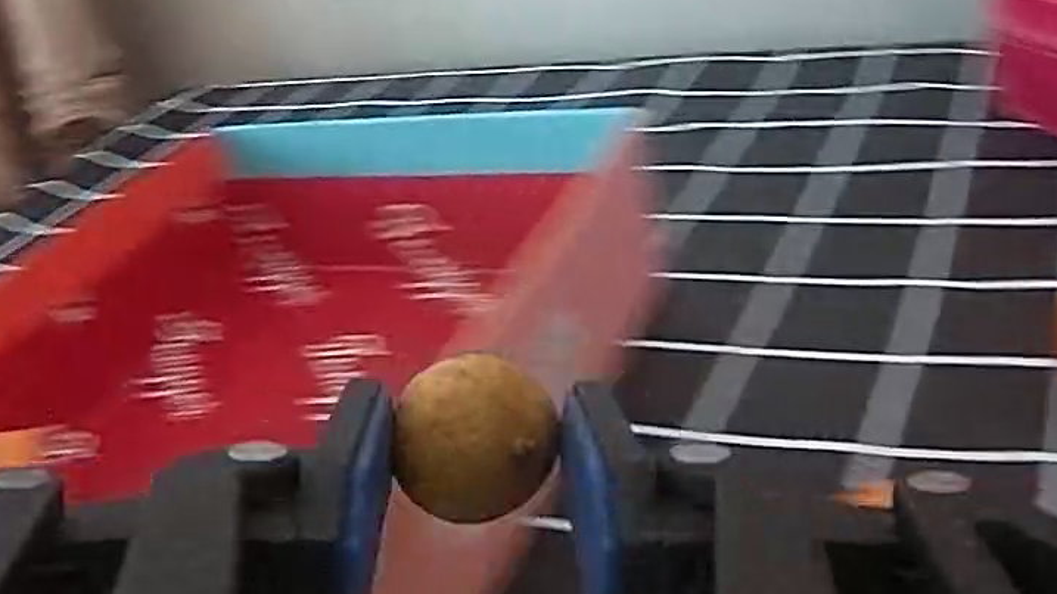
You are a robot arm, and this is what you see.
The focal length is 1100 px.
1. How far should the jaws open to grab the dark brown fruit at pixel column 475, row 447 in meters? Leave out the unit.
0.018
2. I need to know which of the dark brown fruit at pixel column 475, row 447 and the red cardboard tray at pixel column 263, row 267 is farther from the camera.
red cardboard tray
